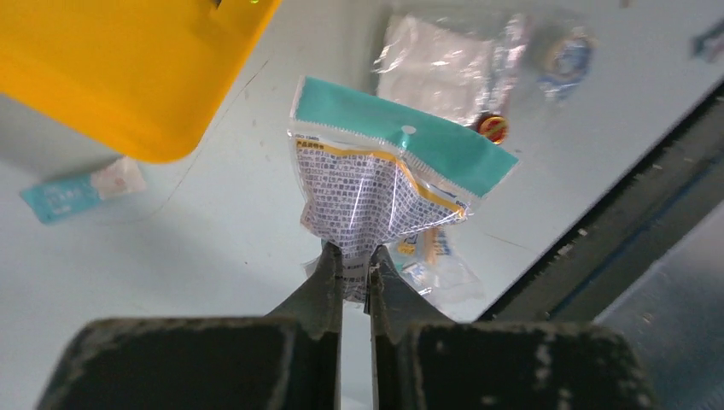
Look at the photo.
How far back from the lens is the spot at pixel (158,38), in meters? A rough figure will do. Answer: 0.16 meters.
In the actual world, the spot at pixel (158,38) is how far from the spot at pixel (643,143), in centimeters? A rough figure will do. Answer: 41 centimeters.
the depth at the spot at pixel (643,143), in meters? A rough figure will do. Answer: 0.35 meters.
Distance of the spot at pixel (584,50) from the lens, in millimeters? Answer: 293 millimeters.
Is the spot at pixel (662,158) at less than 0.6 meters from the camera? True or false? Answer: True.
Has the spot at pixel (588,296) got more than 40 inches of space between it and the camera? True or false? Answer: False.
